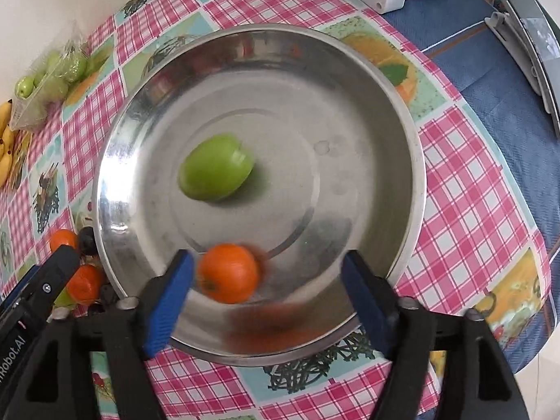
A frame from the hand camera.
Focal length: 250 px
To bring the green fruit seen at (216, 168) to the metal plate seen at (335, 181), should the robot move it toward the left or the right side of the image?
right
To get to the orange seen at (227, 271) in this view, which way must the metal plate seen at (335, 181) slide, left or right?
left
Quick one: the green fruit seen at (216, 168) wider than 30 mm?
yes
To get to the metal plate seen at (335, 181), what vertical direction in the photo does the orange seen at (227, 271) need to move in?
up
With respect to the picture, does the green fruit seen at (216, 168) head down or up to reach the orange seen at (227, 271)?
down
